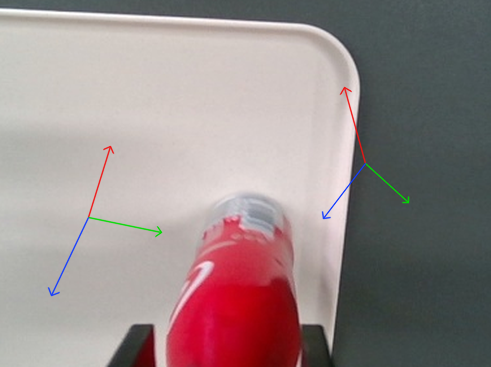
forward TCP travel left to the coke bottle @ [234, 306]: 9 mm
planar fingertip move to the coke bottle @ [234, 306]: right: 4 mm; up: 11 mm
